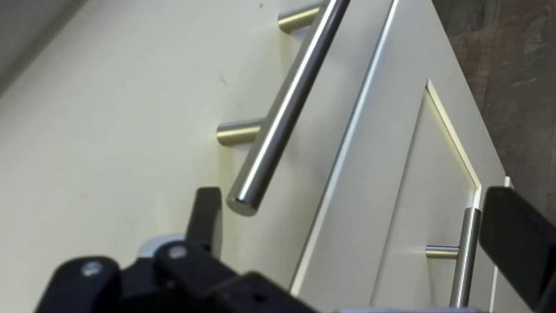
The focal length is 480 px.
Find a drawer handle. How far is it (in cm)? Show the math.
Location: (462, 251)
Opposite edges: (425, 252), (473, 259)
Span in pixels = √((473 − 425)² + (259 − 252)²) = 49 px
Real span ≈ 3.5 cm
Depth = focal length × real span / span in pixels = 480 × 3.5 / 49 = 34.3 cm
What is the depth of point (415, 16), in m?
0.38
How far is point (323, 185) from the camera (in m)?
0.27
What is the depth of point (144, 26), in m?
0.18
